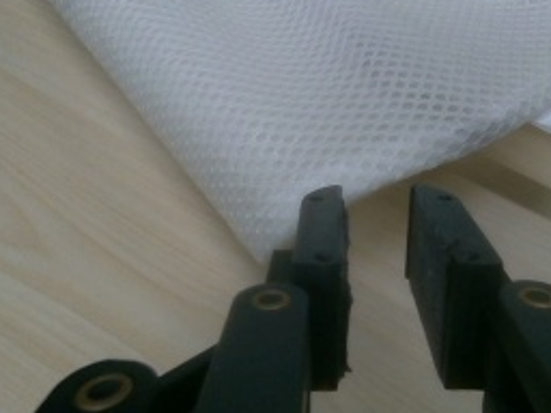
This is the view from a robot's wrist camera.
What's the distance from my viewpoint to the point at (295,330)? Measure in cm. Answer in JSON. Answer: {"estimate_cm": 6.4}
At what distance from the camera does the point at (156,274) appear? Measure in cm. Answer in JSON. Answer: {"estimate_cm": 18.3}
Measure how far the point at (156,274) and the point at (295,330) are from each other. Measure in cm. Answer in JSON. Answer: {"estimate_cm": 12.8}
How far does the camera sit from the point at (194,323)? Measure in cm. Answer in JSON. Answer: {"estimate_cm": 17.4}
